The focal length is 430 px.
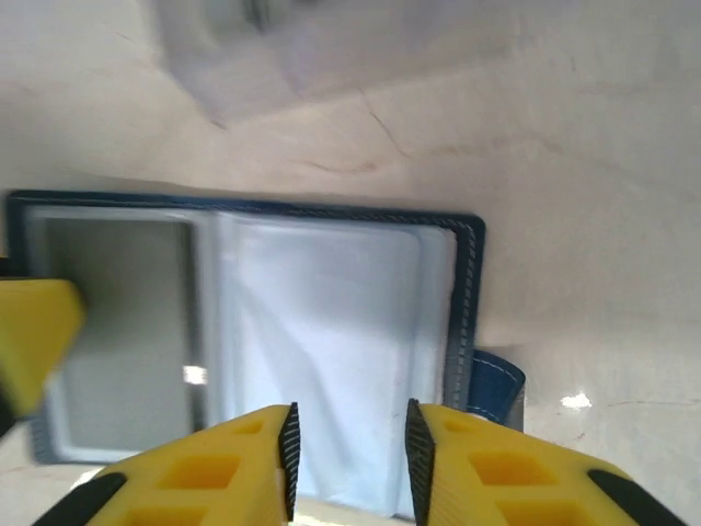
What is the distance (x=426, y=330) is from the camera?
0.439 ft

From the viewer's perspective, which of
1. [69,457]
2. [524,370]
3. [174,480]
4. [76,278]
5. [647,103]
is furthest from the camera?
[69,457]

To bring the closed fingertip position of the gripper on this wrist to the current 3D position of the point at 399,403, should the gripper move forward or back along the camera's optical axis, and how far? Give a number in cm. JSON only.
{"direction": "forward", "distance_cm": 4.8}

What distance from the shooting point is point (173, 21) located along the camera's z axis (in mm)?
132

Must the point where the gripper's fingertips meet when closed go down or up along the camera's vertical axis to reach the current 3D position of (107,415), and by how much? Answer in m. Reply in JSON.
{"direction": "down", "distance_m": 0.026}

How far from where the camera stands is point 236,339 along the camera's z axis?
0.489 feet

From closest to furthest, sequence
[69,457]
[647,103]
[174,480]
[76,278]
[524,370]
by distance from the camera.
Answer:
[174,480], [647,103], [524,370], [76,278], [69,457]

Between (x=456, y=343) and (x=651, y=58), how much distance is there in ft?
0.295

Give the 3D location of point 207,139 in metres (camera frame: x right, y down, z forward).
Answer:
(-0.044, -0.040, 0.138)

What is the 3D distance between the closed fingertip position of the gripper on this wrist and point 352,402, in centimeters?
5.4

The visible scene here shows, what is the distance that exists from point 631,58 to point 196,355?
158 mm

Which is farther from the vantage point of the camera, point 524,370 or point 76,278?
point 76,278

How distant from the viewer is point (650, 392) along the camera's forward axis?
12.2cm

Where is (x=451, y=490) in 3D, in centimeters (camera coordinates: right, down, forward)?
(1.6, 3.3, 6.3)

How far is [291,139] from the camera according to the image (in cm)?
13.1

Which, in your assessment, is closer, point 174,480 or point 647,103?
point 174,480

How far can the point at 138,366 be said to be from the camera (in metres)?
0.161

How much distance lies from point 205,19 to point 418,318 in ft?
0.369

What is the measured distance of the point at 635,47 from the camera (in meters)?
0.106

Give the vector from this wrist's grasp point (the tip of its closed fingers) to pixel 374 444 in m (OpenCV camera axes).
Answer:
(0.008, 0.026, 0.054)

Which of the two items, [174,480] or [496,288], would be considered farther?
[496,288]

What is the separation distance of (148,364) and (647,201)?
0.169 m

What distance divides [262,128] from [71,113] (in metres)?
0.071

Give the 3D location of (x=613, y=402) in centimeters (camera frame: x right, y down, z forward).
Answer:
(7.9, 4.1, 12.5)

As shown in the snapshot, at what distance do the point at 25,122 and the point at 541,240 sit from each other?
0.584 ft

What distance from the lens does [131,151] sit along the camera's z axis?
0.145 meters

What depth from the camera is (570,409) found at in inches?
5.06
